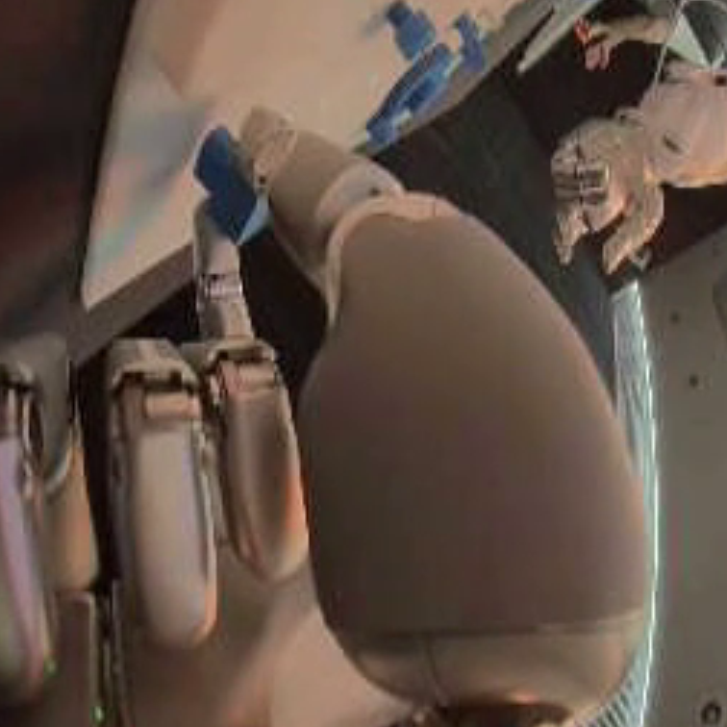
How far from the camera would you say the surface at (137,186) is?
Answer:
10.4 cm
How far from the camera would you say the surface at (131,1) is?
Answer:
5.5 cm
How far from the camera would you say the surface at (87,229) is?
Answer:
10.7 cm
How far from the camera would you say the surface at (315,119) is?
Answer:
18.7 cm
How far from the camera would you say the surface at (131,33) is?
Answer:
5.9 cm
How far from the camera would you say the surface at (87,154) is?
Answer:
8.0 cm
